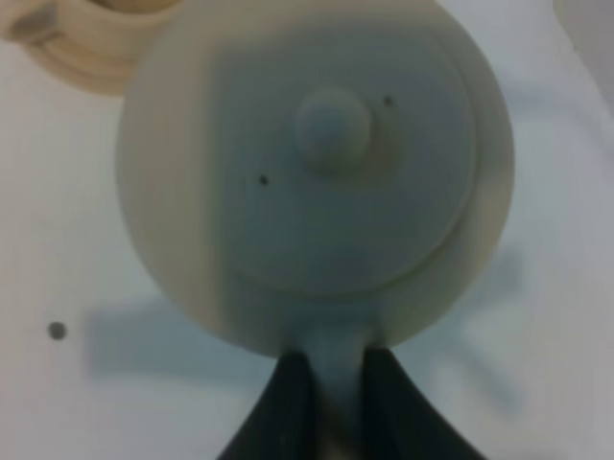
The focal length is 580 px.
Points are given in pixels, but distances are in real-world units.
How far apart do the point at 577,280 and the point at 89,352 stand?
0.22 metres

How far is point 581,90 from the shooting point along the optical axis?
11.35 inches

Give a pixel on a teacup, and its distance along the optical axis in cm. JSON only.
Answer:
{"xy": [91, 38], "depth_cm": 20.0}

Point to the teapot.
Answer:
(317, 172)

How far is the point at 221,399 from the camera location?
0.23 m

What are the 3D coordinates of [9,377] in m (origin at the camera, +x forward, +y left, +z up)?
(0.202, 0.103, -0.050)

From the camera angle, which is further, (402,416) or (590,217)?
(590,217)

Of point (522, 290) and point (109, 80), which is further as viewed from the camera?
point (522, 290)

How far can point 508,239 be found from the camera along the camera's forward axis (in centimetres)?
27.2

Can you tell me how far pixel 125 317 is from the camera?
8.70 inches

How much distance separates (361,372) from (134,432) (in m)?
0.14

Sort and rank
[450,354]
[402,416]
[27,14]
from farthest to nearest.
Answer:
[450,354], [27,14], [402,416]

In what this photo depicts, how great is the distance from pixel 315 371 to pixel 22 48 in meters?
0.17

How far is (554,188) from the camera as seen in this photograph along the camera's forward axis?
0.28 metres

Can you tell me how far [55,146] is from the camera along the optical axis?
0.699 feet

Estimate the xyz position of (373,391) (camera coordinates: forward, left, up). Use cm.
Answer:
(9.8, -1.1, -2.7)

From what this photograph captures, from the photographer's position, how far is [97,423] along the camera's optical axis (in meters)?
0.21

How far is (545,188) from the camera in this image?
11.03 inches

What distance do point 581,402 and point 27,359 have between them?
24.4 centimetres
